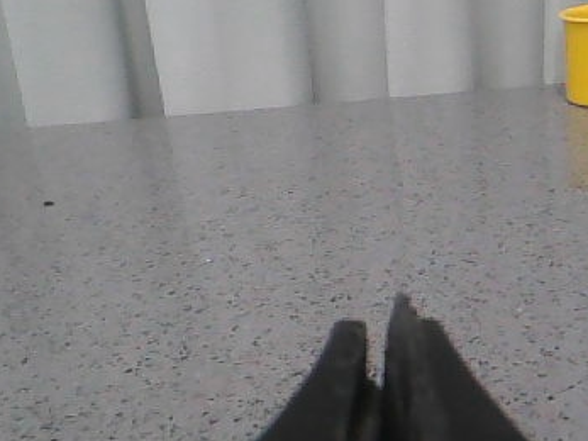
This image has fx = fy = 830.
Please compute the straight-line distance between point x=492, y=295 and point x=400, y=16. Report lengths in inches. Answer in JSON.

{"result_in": 15.5}

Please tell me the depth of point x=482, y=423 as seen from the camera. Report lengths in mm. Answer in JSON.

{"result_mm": 86}

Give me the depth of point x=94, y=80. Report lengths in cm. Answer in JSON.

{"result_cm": 73.4}

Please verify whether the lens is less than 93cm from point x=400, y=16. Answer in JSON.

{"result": true}

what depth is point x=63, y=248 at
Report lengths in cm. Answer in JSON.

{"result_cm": 47.2}

